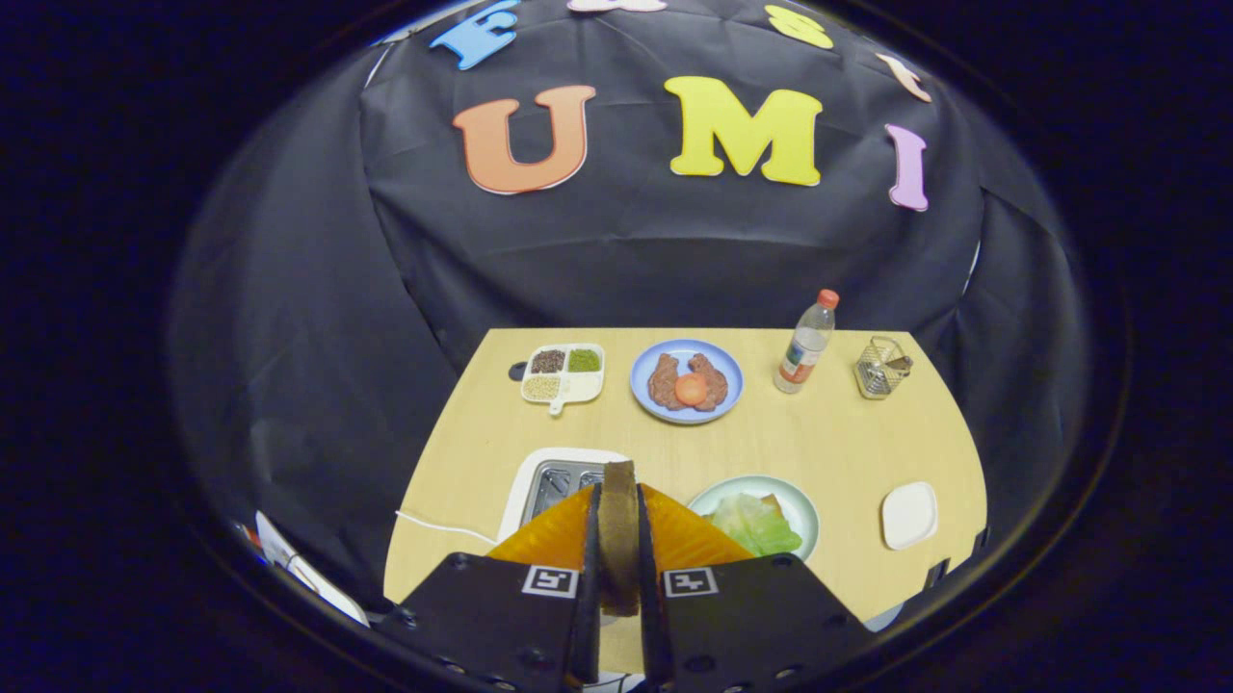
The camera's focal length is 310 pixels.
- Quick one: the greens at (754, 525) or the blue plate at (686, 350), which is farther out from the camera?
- The blue plate.
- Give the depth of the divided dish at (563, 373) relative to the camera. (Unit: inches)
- ~23.2 in.
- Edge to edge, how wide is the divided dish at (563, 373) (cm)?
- ~16.3 cm.
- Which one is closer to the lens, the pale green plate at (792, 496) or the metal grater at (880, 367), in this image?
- The pale green plate.
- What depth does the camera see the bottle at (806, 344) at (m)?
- ~0.452 m.
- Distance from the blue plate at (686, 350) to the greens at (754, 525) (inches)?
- ~16.0 in.
